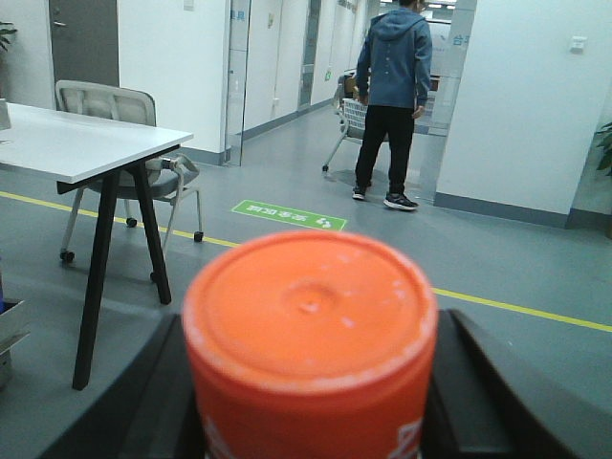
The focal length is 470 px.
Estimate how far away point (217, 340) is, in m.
0.07
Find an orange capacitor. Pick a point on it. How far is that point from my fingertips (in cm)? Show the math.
Where the fingertips would meet: at (306, 331), depth ≈ 12.0 cm
Orange capacitor: at (312, 336), depth ≈ 7.6 cm
Ahead = object depth - fingertip depth = 7.6 - 12.0 = -4.4 cm
Right of the fingertips ≈ 0.1 cm
Down from the fingertips ≈ -1.0 cm
Straight-line distance = sqrt(ahead^2 + right^2 + down^2) = sqrt((-4.4)^2 + 0.1^2 + (-1.0)^2) = 4.5 cm
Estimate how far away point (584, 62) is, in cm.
321.3
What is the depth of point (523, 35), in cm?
325.6
